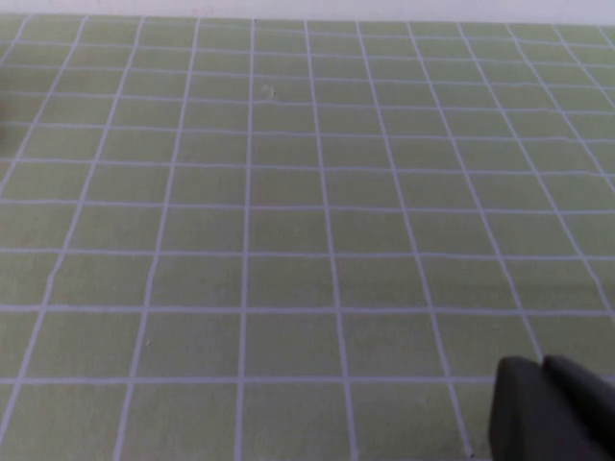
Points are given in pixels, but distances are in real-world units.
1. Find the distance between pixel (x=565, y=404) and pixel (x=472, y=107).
~0.354 m.
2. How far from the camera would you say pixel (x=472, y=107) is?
~0.417 m.
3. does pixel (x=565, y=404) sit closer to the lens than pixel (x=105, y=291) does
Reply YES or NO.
YES.
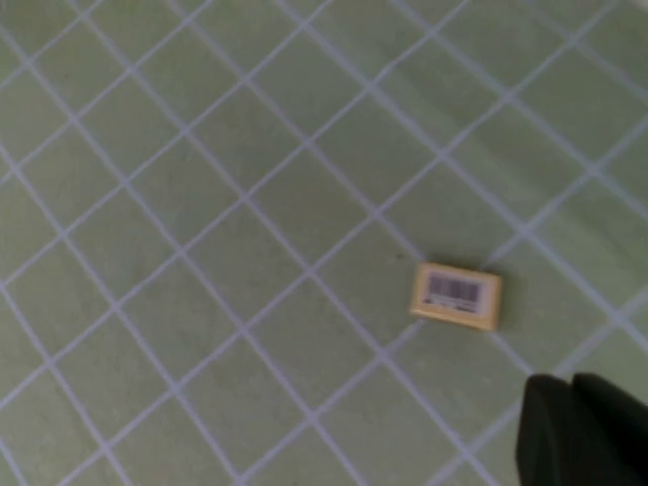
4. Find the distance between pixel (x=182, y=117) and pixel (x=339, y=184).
~0.088 m.
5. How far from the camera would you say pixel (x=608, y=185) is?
~0.249 m.
